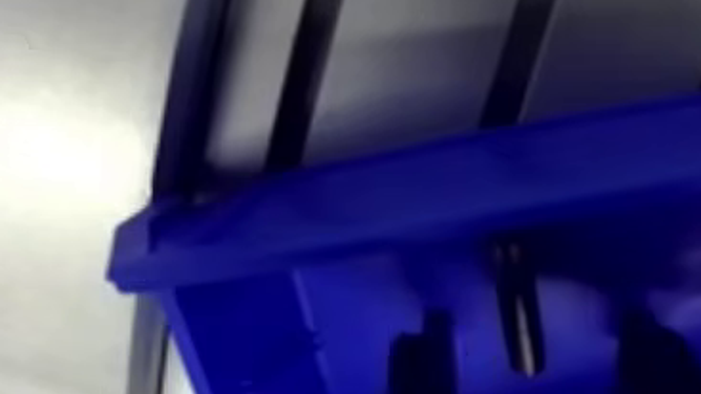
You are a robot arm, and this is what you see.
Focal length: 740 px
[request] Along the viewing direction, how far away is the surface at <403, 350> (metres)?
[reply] Somewhere near 0.162 m.
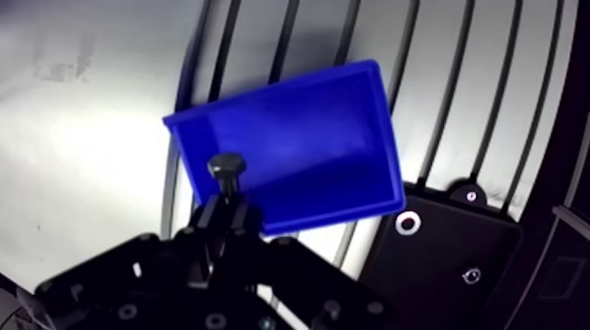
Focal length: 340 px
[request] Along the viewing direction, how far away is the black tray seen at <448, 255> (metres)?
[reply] Somewhere near 0.303 m.
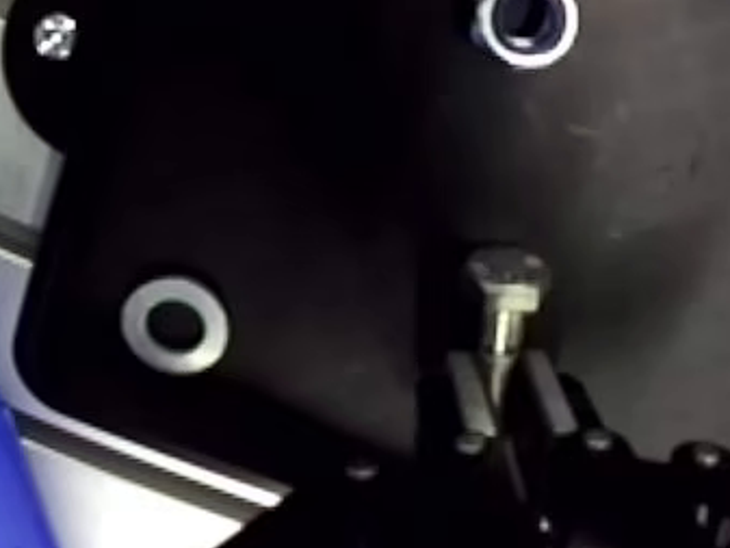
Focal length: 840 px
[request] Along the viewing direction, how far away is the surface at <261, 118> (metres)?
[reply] Somewhere near 0.158 m.
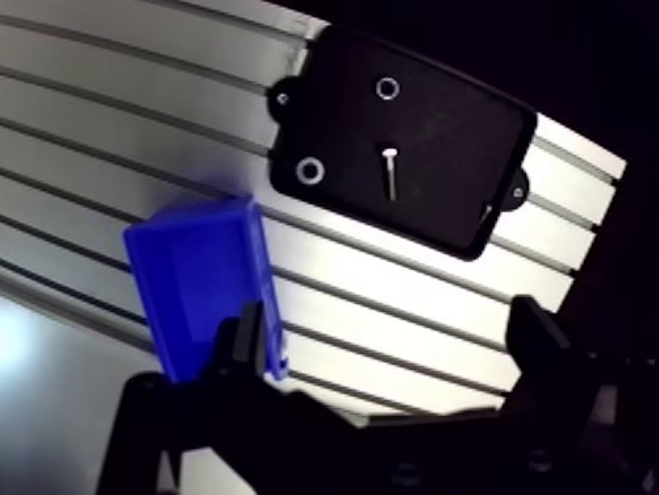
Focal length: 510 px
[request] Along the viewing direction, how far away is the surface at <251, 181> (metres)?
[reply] Somewhere near 0.435 m.
